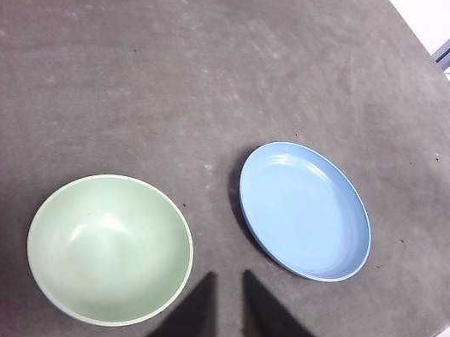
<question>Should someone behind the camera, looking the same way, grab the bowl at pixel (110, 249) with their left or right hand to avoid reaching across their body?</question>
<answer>left</answer>
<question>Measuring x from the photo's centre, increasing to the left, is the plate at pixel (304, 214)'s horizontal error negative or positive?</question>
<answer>negative</answer>
